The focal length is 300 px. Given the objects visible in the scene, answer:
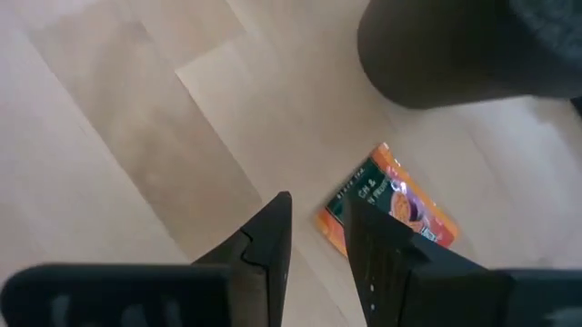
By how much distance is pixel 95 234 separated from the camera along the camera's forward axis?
0.14 metres

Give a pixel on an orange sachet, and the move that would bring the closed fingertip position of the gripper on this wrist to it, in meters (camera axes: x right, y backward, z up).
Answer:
(391, 200), offset (0.050, -0.068, -0.005)

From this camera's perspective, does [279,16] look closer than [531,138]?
Yes

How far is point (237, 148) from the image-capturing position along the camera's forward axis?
159mm

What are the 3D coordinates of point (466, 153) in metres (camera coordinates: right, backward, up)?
(0.119, -0.199, 0.005)

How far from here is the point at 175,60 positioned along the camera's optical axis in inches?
6.17

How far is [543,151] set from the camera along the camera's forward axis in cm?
21.8

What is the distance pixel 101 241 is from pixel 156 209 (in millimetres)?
28

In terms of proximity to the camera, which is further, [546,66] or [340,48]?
[340,48]

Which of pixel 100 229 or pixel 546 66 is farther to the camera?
pixel 100 229

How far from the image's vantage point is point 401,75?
155 mm

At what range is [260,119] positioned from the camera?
6.49 inches

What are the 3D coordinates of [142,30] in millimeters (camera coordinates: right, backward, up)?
(-78, -154, 69)

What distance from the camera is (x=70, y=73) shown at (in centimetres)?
14.3

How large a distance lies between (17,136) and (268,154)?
0.383ft

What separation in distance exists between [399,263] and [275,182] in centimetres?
10.6

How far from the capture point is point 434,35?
0.12m
